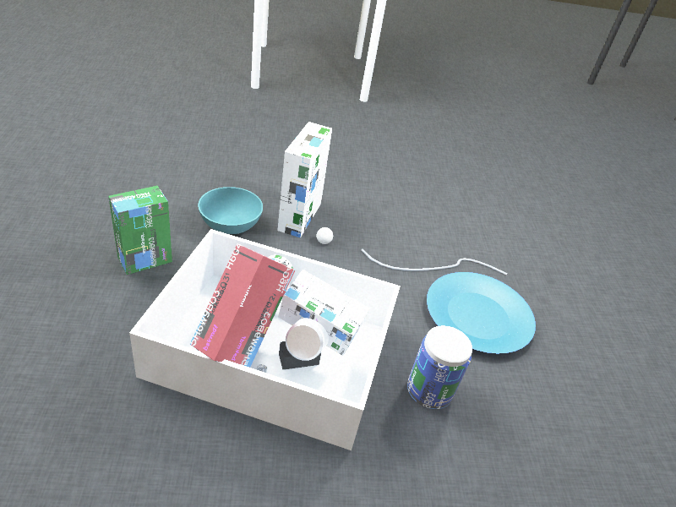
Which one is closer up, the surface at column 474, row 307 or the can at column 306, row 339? can at column 306, row 339
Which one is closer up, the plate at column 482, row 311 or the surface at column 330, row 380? surface at column 330, row 380
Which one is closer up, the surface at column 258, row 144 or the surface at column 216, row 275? surface at column 216, row 275
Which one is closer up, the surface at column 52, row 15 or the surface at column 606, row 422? surface at column 606, row 422
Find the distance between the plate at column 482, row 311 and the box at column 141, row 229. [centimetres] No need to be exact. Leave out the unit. 74
